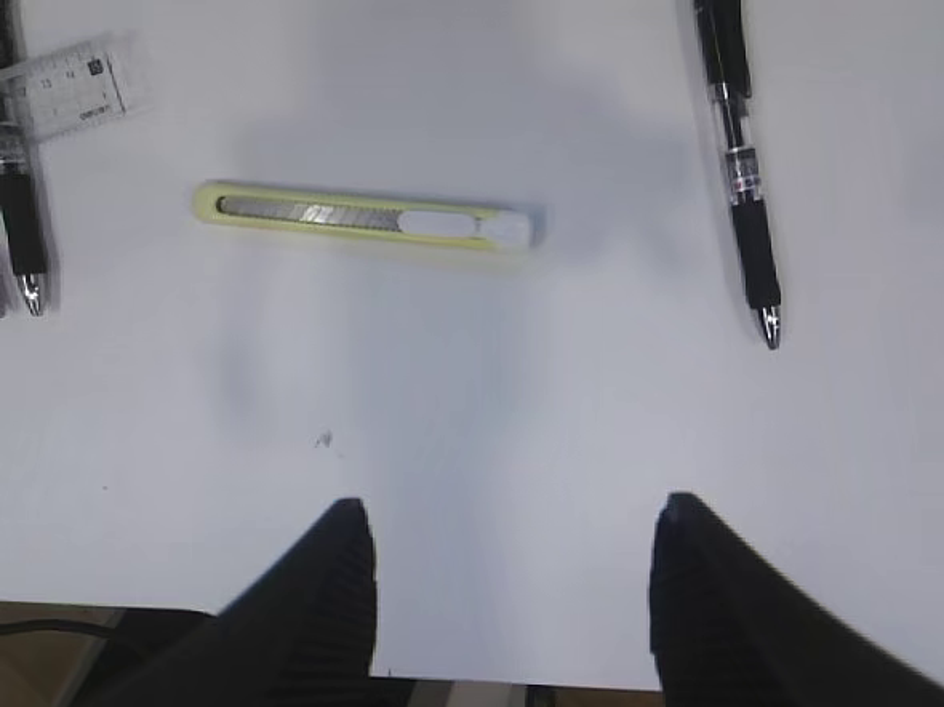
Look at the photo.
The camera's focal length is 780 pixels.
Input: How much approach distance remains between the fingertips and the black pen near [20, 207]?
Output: 20.1 centimeters from the fingertips.
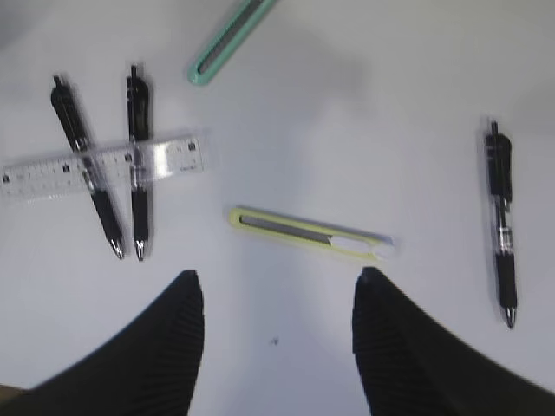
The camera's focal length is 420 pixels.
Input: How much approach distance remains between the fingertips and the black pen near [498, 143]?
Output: 18.5 centimeters from the fingertips.
